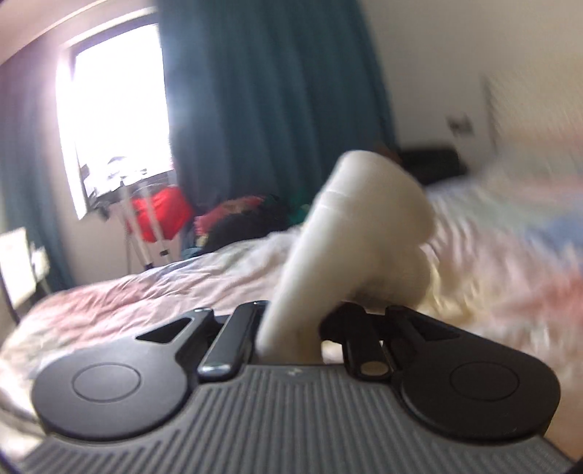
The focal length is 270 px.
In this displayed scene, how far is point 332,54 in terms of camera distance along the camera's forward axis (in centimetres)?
166.2

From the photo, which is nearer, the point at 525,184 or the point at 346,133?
the point at 525,184

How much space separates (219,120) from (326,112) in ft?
2.374

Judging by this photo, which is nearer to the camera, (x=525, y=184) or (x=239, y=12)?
(x=525, y=184)

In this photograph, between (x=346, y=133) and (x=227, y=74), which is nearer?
(x=227, y=74)

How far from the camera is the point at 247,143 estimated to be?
5.371ft

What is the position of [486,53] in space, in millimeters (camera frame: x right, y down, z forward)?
(937, -854, 876)

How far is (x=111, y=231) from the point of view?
1.541m

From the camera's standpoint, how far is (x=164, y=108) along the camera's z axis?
4.749ft

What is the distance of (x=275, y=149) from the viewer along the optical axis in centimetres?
169.3

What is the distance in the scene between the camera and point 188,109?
148.5 cm

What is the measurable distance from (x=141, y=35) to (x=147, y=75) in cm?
39.2

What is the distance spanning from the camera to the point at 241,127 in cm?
160.6

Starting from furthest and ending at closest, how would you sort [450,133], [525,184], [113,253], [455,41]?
[113,253] → [450,133] → [455,41] → [525,184]

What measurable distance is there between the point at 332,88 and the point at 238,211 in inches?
44.29

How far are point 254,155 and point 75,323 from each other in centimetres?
141.8

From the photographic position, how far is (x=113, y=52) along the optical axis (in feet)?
4.536

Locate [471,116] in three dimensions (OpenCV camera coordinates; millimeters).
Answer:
(955, -606, 1170)

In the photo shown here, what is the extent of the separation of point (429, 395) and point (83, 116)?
2313mm

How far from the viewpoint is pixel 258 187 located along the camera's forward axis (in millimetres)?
1704

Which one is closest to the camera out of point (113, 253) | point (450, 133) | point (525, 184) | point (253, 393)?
point (253, 393)

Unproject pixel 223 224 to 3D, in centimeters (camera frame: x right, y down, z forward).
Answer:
(-33.9, -1.1, 122.4)

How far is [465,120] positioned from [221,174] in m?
1.485
